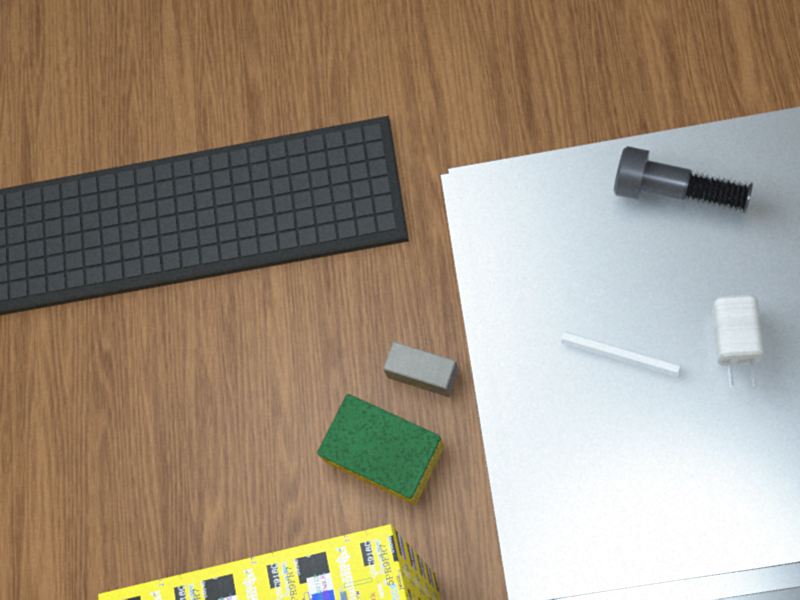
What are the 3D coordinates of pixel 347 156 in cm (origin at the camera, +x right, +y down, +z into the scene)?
(-5.1, -13.9, 122.1)

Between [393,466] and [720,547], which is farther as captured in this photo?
[393,466]

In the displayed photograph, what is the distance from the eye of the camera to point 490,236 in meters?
0.784

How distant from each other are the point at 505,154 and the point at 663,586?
48.3cm

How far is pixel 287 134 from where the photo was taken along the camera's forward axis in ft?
4.108

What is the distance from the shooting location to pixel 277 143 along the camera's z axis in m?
1.231

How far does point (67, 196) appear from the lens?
1242 millimetres

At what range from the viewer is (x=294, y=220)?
1206 mm

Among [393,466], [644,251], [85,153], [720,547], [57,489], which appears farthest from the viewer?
[85,153]

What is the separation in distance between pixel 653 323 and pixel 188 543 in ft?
1.808

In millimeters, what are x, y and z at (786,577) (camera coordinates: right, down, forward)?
(268, 192, 875)

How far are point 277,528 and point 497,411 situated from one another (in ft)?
1.437

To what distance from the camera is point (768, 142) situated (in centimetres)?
78.0

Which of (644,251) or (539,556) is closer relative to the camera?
(539,556)

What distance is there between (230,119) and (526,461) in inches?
25.34

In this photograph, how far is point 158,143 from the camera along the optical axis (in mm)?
1267

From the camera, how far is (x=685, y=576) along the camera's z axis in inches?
27.77
